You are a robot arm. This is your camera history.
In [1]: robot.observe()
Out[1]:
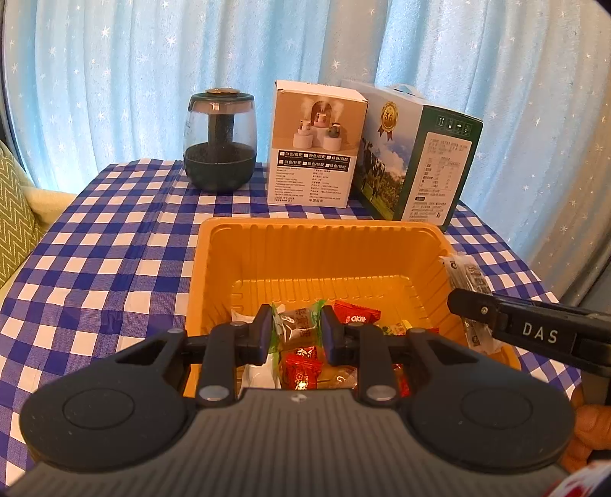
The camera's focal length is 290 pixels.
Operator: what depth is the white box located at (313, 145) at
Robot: About 40.7 cm
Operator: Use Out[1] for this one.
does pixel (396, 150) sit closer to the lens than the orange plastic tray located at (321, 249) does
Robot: No
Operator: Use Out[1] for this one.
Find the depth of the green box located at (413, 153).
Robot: About 34.4 cm
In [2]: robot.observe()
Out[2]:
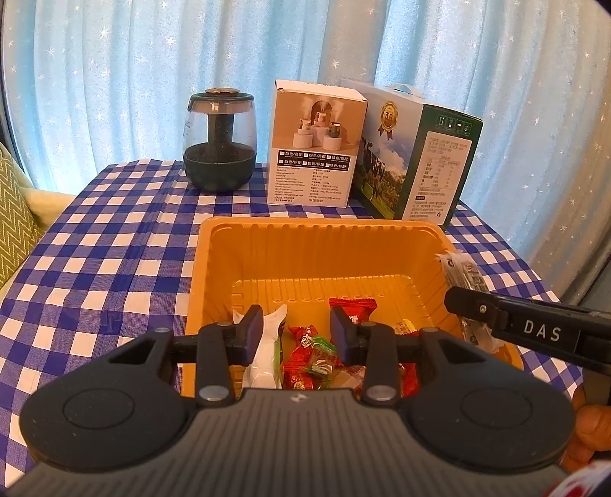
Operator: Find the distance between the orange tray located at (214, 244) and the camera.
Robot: About 26.3 cm
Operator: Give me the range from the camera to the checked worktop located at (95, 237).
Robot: About 32.8 cm
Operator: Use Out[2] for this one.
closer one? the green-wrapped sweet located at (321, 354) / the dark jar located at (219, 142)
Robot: The green-wrapped sweet
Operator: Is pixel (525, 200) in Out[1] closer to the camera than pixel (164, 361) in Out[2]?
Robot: No
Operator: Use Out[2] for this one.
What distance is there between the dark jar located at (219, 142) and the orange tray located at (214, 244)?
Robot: About 24.1 cm
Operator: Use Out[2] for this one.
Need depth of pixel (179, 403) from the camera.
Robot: About 5.3 cm
